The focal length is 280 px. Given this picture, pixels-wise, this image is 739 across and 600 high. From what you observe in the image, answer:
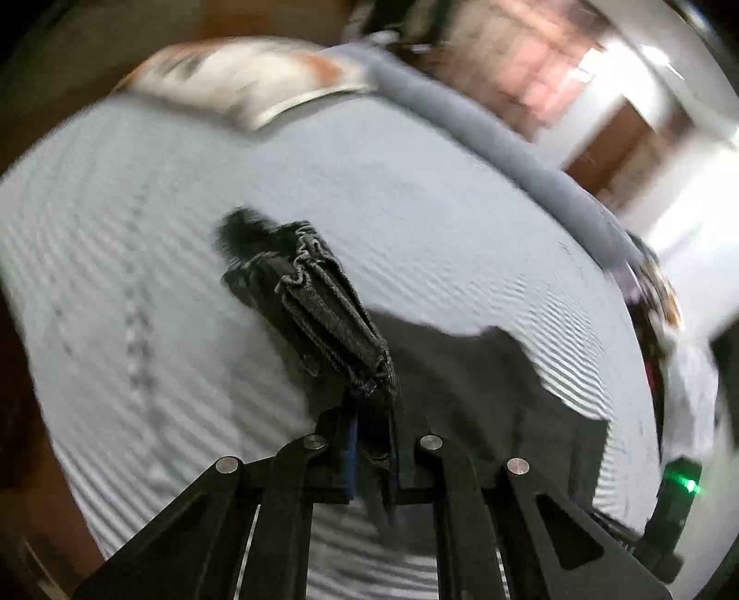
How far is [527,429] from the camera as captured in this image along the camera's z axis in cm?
28.8

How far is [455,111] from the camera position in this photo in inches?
31.00

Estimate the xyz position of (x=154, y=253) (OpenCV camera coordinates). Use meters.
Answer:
(-0.207, -0.055, 0.209)

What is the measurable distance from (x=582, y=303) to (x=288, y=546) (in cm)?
78.4

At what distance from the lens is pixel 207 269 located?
0.750 feet

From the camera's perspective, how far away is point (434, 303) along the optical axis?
325 millimetres

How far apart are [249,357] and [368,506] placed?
151 mm

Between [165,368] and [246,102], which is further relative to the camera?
[246,102]

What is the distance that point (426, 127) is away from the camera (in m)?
0.775

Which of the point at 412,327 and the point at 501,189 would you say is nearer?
the point at 412,327

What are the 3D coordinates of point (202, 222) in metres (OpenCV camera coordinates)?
(-0.177, -0.093, 0.250)

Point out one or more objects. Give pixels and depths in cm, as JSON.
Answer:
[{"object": "grey bolster", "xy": [508, 153], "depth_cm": 82.7}, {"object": "waistband", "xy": [333, 323], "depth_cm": 11.8}]

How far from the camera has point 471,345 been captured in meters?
0.303

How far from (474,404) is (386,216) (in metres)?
0.265

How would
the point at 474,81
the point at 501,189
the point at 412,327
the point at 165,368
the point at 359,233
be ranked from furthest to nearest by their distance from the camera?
the point at 474,81 > the point at 501,189 > the point at 359,233 > the point at 412,327 > the point at 165,368

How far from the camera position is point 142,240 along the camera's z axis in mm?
208

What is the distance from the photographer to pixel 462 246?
0.425 m

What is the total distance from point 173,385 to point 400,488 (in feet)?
0.610
